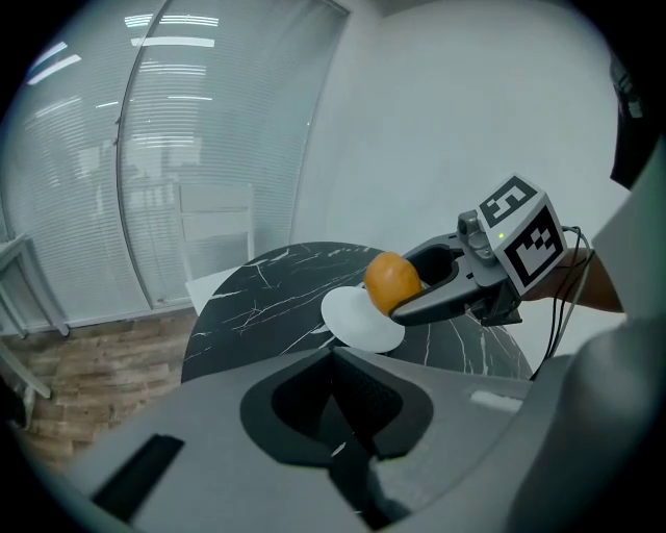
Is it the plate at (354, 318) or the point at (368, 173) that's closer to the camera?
Should be the plate at (354, 318).
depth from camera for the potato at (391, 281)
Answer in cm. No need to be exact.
Looks like 17 cm.
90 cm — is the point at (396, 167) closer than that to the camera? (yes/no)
yes
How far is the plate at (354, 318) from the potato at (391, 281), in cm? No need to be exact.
Somewhere around 13 cm.
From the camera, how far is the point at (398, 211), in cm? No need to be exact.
I'd estimate 70 cm.
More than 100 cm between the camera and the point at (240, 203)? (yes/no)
no
